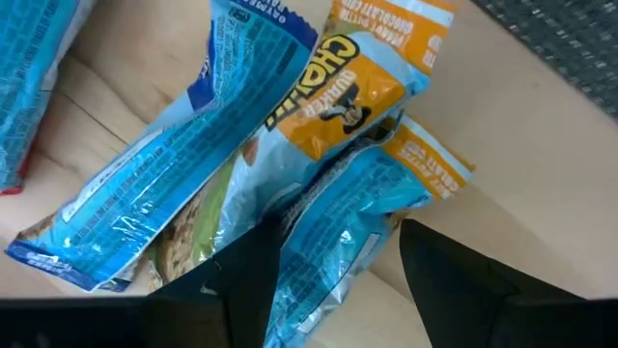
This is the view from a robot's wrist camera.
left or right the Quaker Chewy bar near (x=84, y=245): left
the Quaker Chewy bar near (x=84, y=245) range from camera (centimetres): 10
